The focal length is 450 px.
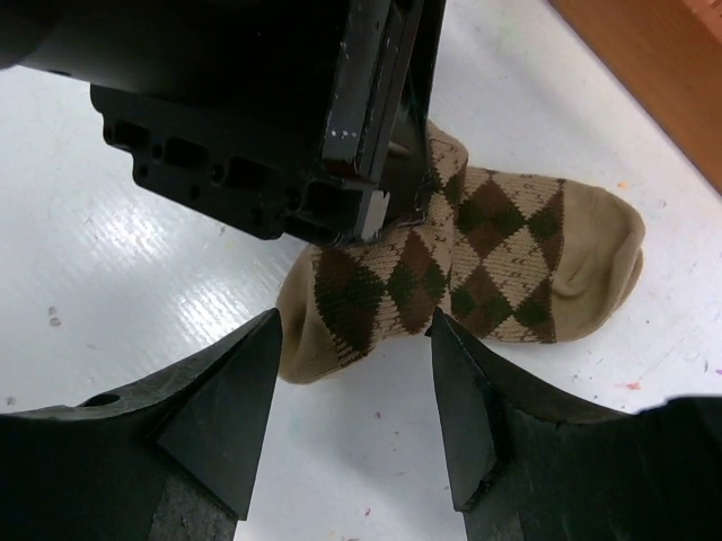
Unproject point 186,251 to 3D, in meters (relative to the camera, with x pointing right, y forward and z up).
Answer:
(-0.083, 0.199, 0.007)

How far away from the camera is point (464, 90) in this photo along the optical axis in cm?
20.7

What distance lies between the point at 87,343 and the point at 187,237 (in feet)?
0.21

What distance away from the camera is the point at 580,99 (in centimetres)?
20.8

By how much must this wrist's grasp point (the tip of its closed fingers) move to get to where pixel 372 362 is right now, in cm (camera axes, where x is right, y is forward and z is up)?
(0.6, 4.9, -2.4)

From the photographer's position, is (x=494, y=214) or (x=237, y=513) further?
(x=494, y=214)

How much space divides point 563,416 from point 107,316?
7.69 inches

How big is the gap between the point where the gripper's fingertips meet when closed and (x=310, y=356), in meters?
0.02

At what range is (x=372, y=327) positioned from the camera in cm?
14.7

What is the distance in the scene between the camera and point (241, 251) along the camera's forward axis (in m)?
0.20

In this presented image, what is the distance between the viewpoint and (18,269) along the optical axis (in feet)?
0.64

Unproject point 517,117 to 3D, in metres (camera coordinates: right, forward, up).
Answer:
(0.069, 0.207, 0.071)

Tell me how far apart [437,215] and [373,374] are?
0.08 meters

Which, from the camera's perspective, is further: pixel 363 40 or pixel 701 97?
pixel 701 97

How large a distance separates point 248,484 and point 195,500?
35 millimetres

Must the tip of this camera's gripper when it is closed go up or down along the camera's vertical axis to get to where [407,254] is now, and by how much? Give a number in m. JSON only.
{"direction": "up", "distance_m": 0.023}

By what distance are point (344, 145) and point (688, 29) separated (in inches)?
6.79

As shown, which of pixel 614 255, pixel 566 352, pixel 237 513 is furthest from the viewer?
pixel 566 352

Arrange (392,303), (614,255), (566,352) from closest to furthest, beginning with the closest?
(392,303)
(614,255)
(566,352)

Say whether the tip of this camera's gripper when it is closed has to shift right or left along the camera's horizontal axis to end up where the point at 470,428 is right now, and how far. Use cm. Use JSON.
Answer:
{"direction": "right", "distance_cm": 2.5}

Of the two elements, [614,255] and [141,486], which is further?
[614,255]

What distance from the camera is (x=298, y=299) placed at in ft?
0.53

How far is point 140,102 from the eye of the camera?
0.10 meters

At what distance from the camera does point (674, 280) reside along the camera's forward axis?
0.20 m

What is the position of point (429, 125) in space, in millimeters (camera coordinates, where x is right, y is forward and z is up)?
(24, 183, 59)

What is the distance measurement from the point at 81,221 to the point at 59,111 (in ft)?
0.17

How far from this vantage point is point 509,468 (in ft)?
0.21
